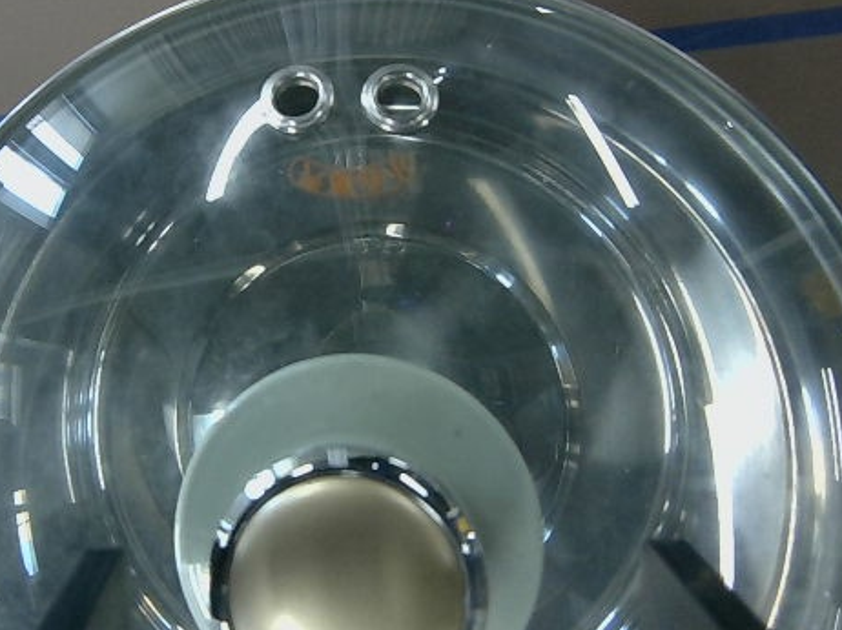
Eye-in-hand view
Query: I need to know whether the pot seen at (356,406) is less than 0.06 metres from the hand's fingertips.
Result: Yes
